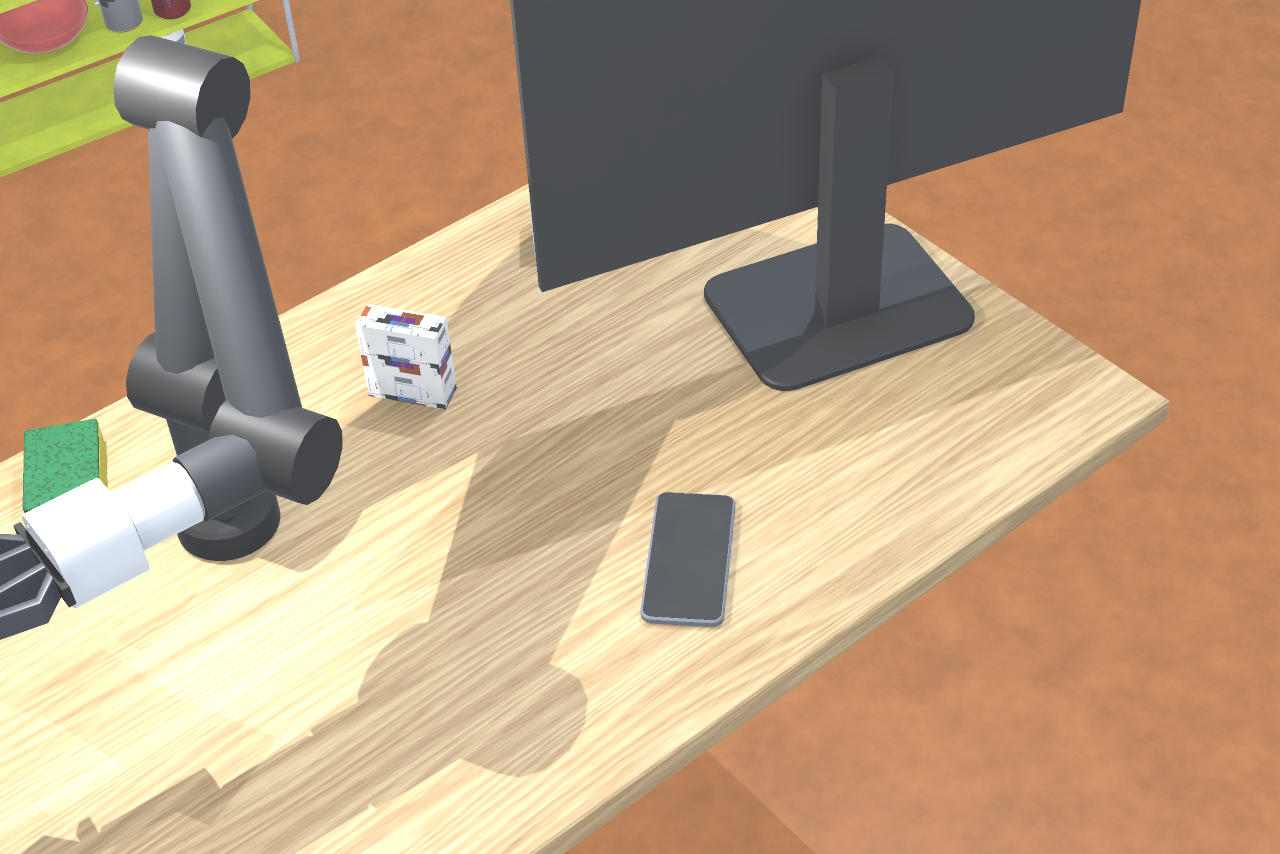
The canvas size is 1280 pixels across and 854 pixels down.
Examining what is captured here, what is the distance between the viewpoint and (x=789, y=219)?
6.441 ft

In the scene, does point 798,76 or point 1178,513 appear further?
point 1178,513

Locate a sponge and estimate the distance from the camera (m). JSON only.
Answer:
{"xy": [61, 460], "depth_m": 1.712}

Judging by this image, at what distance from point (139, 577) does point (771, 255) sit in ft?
2.228

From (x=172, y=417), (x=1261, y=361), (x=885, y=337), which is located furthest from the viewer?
(x=1261, y=361)

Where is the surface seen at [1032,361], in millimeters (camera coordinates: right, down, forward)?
(361, -60, 1806)

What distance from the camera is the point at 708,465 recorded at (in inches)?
68.09

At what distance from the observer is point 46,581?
134.9 centimetres

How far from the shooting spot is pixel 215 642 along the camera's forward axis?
161.1 centimetres

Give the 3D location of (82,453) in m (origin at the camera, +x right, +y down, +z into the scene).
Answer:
(-0.487, 0.023, 1.717)

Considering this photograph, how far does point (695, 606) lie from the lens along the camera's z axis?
1607 mm

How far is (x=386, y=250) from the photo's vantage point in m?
3.238

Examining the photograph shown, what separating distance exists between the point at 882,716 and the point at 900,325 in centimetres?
85.1

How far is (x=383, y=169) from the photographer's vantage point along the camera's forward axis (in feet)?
11.126

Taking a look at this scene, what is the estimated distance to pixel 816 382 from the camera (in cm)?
179.4

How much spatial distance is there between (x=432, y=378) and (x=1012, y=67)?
587 mm

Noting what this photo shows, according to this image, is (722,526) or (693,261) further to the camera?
(693,261)

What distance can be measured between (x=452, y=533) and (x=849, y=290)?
43.5 centimetres

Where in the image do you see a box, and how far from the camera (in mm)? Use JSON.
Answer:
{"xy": [406, 356], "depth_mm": 1755}
